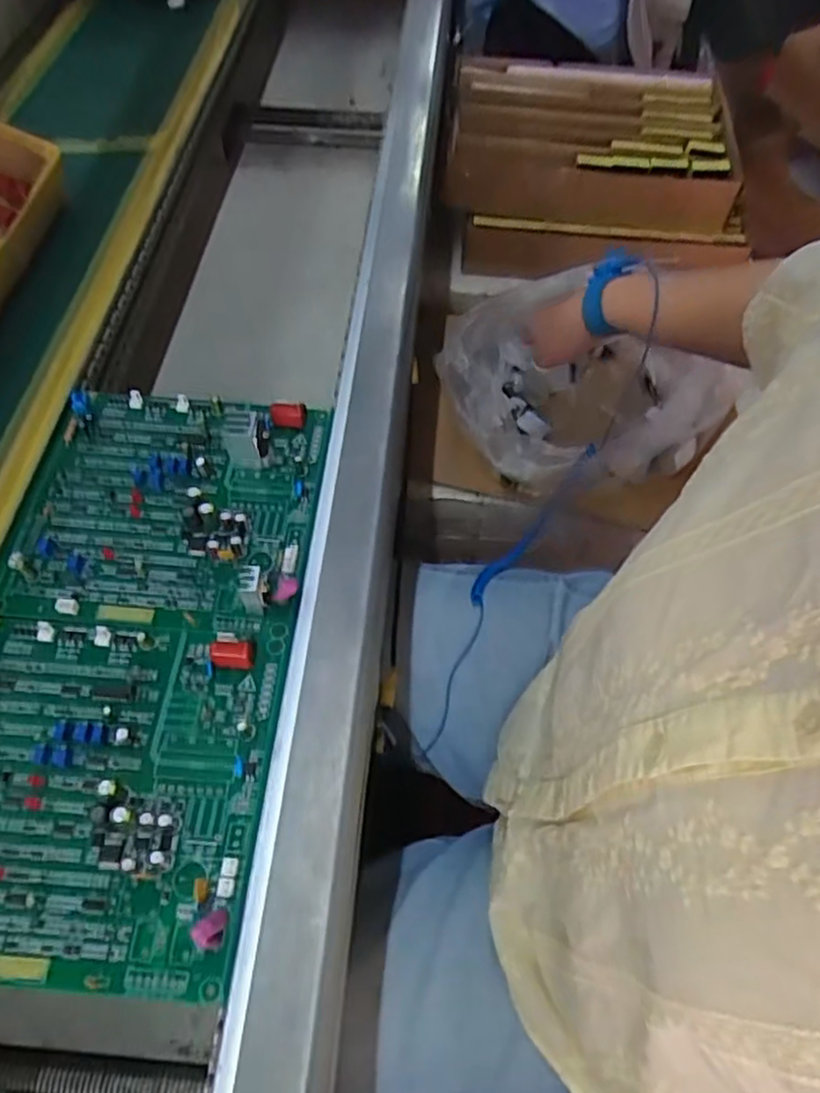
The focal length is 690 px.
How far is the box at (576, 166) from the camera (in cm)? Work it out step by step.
Edge pixels: (443, 181), (739, 181)
Actual size ≈ 39.4 cm
Size in pixels = 739 − 443 = 296 px
Depth = focal length × actual size / size in pixels = 690 × 39.4 / 296 = 91.8 cm
